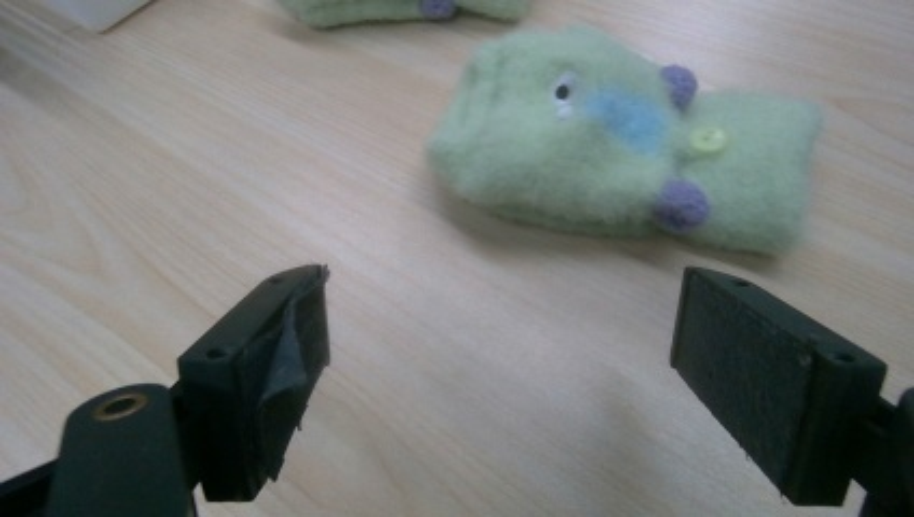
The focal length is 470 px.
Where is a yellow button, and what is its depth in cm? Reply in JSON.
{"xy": [710, 136], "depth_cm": 14.9}
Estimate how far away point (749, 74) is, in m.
0.18
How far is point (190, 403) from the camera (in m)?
0.06
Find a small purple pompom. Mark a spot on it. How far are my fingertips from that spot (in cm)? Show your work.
Where the fingertips would meet: at (493, 285), depth ≈ 11.2 cm
Small purple pompom: at (680, 210), depth ≈ 13.6 cm
Ahead = object depth − fingertip depth = 13.6 − 11.2 = 2.4 cm
Right of the fingertips ≈ 5.7 cm
Down from the fingertips ≈ -2.1 cm
Straight-line distance = √(ahead² + right² + down²) = √(2.4² + 5.7² + (-2.1)²) = 6.5 cm
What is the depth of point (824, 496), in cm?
6.6
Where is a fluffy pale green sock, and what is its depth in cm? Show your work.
Location: (583, 143)
Edge pixels: (452, 100), (807, 184)
Span in pixels = √((807 − 452)² + (184 − 100)²) = 365 px
Real span ≈ 11.5 cm
Depth = focal length × real span / span in pixels = 470 × 11.5 / 365 = 14.8 cm
